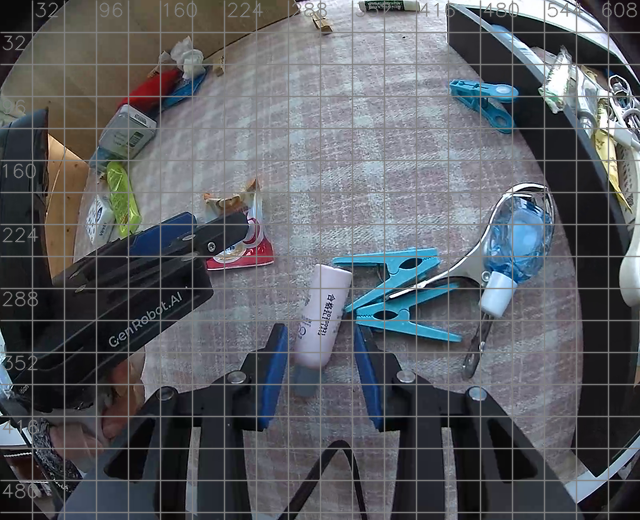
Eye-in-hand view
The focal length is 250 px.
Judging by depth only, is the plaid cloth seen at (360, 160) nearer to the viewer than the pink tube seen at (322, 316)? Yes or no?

No.

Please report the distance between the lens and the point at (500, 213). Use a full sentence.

The camera sees the point at (500, 213) at a depth of 90 mm.

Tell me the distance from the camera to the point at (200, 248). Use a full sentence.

The distance between the lens and the point at (200, 248) is 105 mm.

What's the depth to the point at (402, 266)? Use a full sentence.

From where the picture was taken, the point at (402, 266) is about 116 mm away.

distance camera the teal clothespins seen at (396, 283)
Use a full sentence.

Relative to the camera, the teal clothespins seen at (396, 283) sit at a depth of 113 mm.

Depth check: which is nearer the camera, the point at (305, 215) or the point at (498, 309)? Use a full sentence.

For the point at (305, 215) versus the point at (498, 309), closer to the camera is the point at (498, 309).

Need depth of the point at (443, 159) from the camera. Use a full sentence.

The estimated depth of the point at (443, 159) from the camera is 124 mm.

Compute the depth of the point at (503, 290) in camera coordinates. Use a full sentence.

From the viewpoint of this photo, the point at (503, 290) is 82 mm away.

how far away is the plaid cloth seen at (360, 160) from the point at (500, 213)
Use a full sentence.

The real-world distance between the point at (500, 213) and the plaid cloth seen at (360, 160) is approximately 87 mm.

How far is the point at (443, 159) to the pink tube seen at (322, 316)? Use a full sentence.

Taking depth into account, the point at (443, 159) and the pink tube seen at (322, 316) are 115 mm apart.

